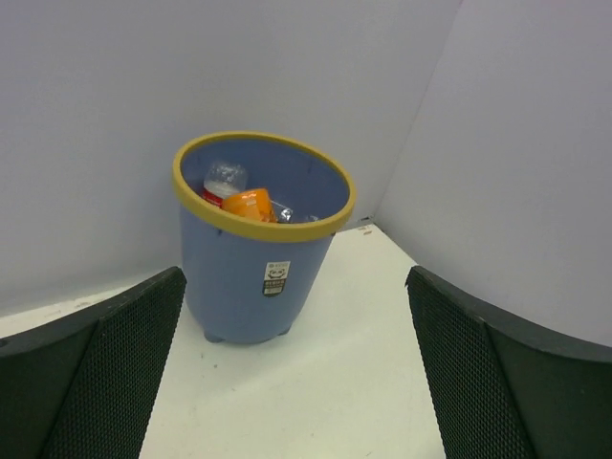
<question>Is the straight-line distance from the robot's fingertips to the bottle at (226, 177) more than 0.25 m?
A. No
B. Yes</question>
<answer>B.</answer>
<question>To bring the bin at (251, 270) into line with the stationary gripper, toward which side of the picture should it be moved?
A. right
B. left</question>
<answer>A.</answer>
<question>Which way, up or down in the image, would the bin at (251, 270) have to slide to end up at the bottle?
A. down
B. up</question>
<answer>B.</answer>
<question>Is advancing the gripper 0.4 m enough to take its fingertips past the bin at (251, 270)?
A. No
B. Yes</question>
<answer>B.</answer>
